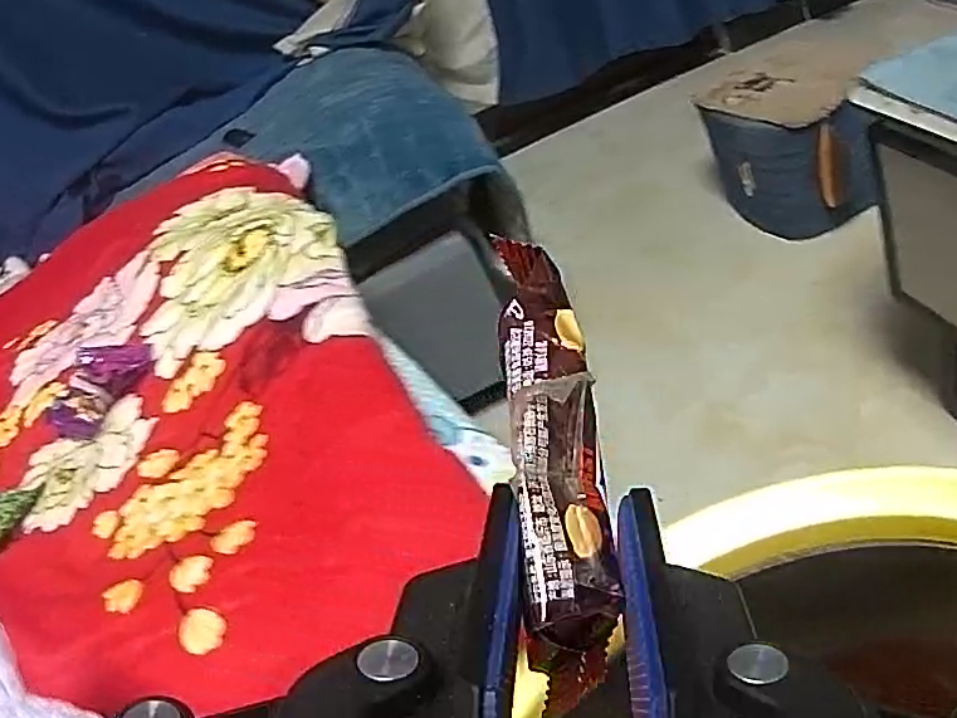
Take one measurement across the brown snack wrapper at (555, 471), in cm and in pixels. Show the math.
Real size: about 1.3 cm
Edges: (515, 475), (602, 467)
Apparent size = sqrt((602 - 515)^2 + (475 - 467)^2) = 87 px
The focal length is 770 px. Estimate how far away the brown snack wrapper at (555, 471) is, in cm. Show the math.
Depth = focal length * real size / apparent size = 770 * 1.3 / 87 = 11.5 cm
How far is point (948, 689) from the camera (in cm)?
27.5
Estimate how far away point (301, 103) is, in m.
1.201
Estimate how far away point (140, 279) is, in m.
0.497
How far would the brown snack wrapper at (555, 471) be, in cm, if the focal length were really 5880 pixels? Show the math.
Depth = focal length * real size / apparent size = 5880 * 1.3 / 87 = 87.9 cm
